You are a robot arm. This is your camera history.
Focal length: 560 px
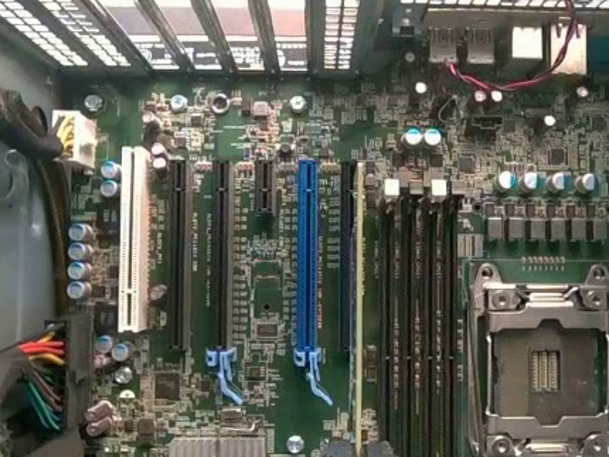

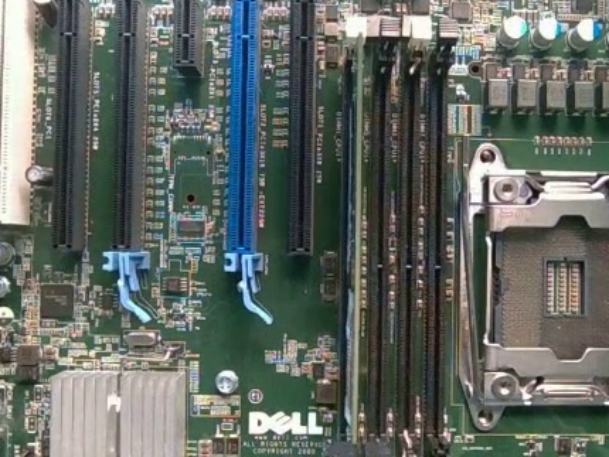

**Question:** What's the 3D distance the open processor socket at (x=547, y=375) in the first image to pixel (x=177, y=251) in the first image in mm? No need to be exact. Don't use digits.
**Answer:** one hundred eighty-eight millimetres

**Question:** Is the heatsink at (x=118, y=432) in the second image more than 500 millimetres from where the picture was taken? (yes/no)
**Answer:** no

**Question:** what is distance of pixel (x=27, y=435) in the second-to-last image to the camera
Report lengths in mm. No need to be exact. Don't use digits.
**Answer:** two hundred forty millimetres

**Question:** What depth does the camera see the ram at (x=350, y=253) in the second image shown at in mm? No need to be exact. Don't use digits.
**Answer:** two hundred millimetres

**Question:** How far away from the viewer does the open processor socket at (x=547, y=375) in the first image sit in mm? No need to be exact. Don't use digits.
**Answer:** two hundred sixty-three millimetres

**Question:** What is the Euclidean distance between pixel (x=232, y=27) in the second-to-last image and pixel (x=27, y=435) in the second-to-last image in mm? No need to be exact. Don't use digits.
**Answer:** one hundred ninety-two millimetres

